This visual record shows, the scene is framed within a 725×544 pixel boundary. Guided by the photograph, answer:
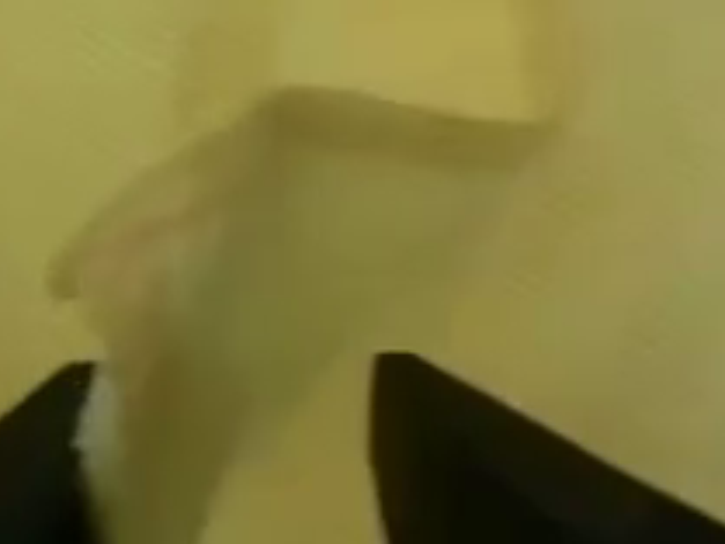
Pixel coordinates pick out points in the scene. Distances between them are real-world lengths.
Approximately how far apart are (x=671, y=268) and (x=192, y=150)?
0.062 meters

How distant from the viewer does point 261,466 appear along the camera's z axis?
139mm

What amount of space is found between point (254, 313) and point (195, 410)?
0.046 ft

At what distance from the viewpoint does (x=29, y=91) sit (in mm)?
138

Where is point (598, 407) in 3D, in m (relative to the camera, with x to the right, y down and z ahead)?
(0.028, 0.016, 0.149)

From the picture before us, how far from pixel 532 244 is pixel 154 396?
5.1 centimetres

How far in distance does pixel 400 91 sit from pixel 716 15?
0.143 ft

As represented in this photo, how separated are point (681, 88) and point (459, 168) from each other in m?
0.031

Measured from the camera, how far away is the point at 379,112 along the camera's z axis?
0.475ft

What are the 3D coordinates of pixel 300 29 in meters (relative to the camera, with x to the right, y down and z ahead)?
(-0.008, -0.031, 0.144)

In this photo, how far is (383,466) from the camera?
0.339 ft

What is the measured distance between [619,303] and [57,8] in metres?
0.080

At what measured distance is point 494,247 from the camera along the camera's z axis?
0.482ft

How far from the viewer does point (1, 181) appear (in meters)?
0.137

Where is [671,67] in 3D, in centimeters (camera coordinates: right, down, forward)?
(3.9, -2.7, 15.4)

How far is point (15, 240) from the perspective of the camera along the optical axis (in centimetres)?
13.6

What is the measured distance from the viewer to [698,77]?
0.509ft

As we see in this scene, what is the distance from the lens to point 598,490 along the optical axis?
8.0 centimetres
